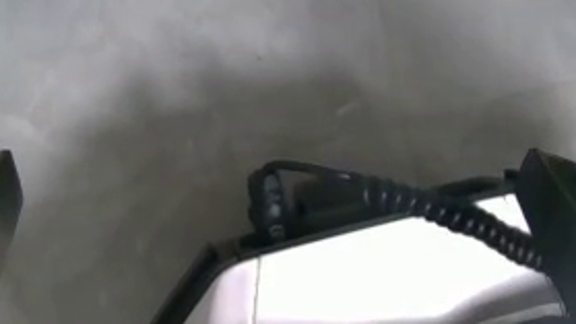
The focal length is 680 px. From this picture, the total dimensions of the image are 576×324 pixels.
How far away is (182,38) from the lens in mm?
639

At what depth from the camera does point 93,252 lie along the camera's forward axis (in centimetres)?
66.1

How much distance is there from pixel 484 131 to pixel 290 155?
0.21 m

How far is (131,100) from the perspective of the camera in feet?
2.10

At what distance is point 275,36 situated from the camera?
0.66 m

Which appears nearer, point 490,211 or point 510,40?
point 490,211

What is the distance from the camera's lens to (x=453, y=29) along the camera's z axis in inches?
27.73

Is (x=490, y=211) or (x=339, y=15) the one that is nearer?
(x=490, y=211)

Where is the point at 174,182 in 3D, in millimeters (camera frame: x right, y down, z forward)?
(-114, 21, 664)

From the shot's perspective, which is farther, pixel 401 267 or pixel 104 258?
pixel 104 258

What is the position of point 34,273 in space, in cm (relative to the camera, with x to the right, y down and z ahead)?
(-25.6, 11.2, 65.1)

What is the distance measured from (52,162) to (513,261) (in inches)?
16.44

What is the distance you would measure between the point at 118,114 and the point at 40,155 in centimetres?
8.5

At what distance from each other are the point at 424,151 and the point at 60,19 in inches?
15.16

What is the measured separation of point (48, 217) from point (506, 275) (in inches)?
16.52

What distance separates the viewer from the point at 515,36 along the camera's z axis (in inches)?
28.36

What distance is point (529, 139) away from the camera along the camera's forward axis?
0.74 meters

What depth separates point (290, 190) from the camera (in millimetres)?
488

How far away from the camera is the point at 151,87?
64.1cm

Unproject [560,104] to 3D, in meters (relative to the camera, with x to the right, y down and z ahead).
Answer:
(0.285, -0.059, 0.746)

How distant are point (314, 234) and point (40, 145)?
1.043 ft
